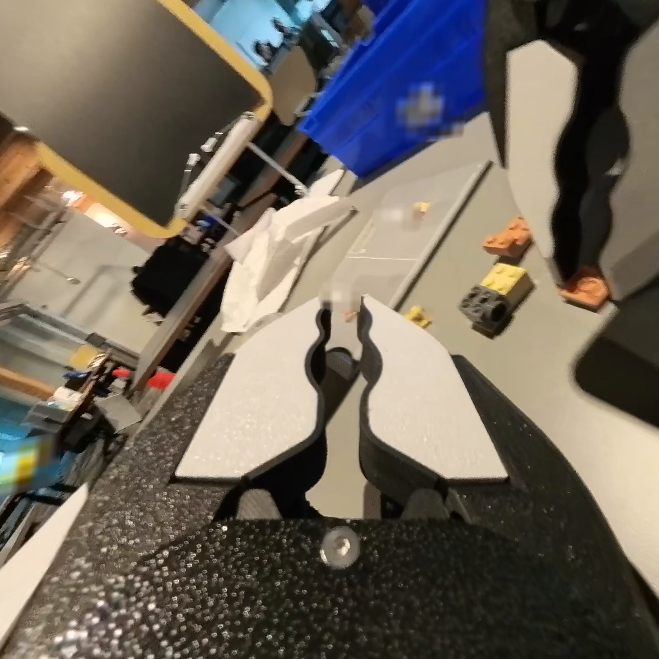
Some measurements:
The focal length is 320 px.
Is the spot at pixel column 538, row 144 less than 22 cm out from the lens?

yep

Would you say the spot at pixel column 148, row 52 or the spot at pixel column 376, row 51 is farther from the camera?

the spot at pixel column 148, row 52

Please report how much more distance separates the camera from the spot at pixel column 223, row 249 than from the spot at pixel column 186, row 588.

185.8 cm

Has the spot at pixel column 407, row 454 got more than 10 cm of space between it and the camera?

nope

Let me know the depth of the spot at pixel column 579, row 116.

10.5 cm

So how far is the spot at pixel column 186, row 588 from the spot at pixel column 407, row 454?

4.2 cm

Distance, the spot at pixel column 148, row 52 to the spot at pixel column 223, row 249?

141.4 cm

